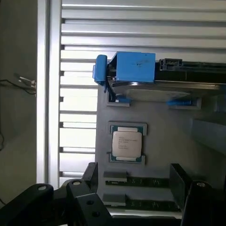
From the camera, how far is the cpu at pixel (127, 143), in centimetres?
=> 26.8 cm
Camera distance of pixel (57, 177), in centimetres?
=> 29.5 cm
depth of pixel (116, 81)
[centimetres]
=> 12.9 cm
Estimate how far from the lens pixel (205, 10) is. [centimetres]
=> 27.4 cm
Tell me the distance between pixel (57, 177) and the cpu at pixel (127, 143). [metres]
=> 0.128 m
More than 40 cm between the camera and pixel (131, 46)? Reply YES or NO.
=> NO
